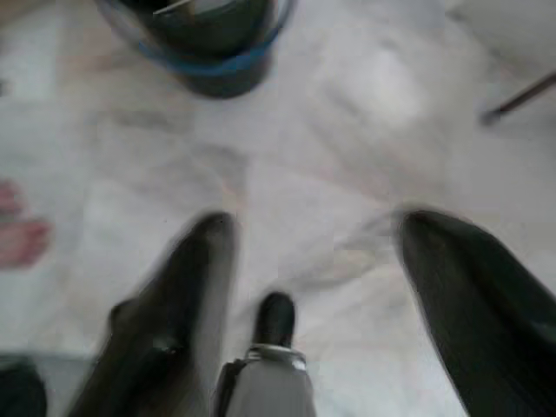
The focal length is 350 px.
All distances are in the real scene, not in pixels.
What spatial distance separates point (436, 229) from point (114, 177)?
31.58 inches

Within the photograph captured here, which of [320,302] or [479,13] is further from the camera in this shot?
[479,13]

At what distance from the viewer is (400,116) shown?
0.782 meters

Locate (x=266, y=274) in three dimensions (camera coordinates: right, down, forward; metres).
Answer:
(-0.016, 0.137, 0.681)

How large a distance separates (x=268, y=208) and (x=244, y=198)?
0.178 feet

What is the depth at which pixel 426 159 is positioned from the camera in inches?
30.00

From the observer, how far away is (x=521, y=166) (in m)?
0.789

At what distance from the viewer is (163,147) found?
784 mm

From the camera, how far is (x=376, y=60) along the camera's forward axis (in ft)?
2.635

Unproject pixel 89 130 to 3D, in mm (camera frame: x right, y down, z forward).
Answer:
(-422, -166, 806)

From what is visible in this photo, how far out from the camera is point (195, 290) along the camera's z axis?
64 mm

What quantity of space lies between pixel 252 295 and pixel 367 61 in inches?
22.76

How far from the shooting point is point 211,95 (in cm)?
79.1

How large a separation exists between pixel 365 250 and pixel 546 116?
21.87 inches

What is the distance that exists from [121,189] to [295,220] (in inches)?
15.27

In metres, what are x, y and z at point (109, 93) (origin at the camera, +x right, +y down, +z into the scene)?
(-0.383, -0.257, 0.821)

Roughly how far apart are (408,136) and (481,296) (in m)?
0.773

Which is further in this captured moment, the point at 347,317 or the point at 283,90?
the point at 283,90

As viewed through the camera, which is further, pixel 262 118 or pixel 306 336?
pixel 262 118

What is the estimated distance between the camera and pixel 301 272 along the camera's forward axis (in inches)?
26.78

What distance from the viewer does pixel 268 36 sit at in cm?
59.1
